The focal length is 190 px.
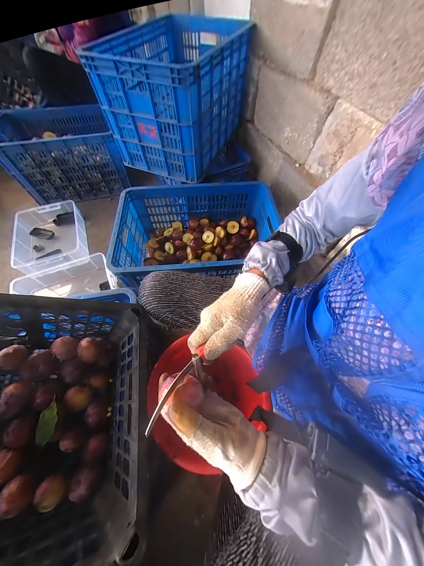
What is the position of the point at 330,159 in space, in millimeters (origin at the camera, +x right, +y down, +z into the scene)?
(362, -376, 568)

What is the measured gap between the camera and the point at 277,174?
0.800 metres

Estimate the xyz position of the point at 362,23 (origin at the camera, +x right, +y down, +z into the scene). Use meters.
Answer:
(0.332, -0.569, 0.409)

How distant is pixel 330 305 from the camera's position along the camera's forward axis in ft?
0.743

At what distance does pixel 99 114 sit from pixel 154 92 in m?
0.795

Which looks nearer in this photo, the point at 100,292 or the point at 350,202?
the point at 350,202

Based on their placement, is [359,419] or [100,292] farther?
[100,292]

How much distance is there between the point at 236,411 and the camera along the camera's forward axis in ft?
0.779

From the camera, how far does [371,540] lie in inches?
6.23

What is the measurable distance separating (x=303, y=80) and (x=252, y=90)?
0.896 feet

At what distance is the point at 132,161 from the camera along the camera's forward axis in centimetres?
75.5

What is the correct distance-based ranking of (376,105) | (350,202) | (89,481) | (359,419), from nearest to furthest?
(359,419), (350,202), (89,481), (376,105)

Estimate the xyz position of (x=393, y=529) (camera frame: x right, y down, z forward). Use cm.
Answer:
(15.4, 20.9, 15.8)

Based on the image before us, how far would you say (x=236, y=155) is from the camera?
973mm

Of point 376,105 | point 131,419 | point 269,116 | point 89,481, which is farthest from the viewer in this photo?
point 269,116

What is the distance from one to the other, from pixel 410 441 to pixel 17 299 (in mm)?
472

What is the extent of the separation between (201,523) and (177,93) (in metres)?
1.166

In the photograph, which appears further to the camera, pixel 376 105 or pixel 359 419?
pixel 376 105

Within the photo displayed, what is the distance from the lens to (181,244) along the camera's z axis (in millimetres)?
762

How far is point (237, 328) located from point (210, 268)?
0.323 meters

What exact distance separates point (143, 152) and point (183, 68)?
1.043 feet

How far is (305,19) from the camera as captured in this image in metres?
0.504

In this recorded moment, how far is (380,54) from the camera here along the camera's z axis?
405mm
